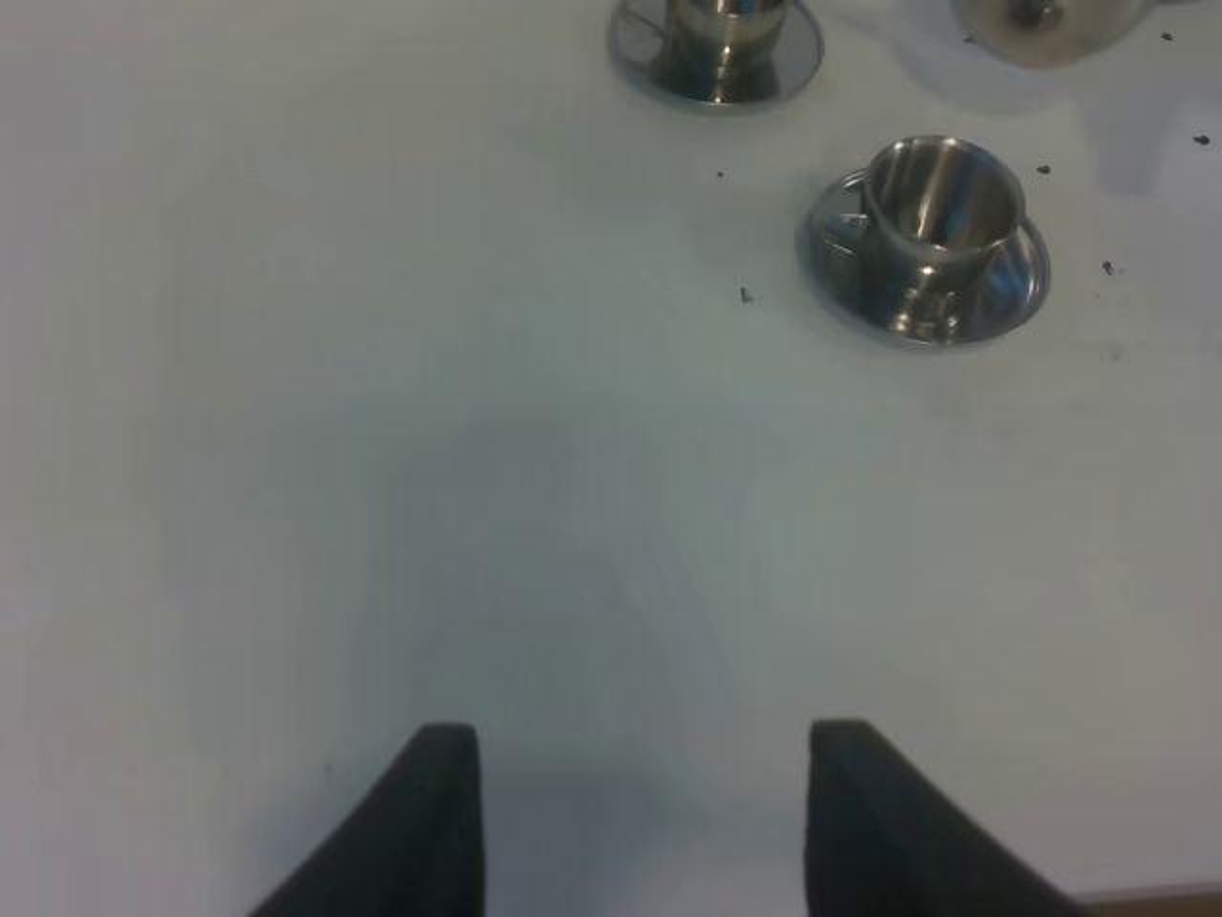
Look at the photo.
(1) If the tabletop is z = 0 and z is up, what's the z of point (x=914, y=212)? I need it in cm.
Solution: roughly 2.5 cm
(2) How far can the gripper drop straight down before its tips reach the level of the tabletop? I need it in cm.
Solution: roughly 21.9 cm
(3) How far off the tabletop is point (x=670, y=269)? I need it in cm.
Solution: roughly 0.0 cm
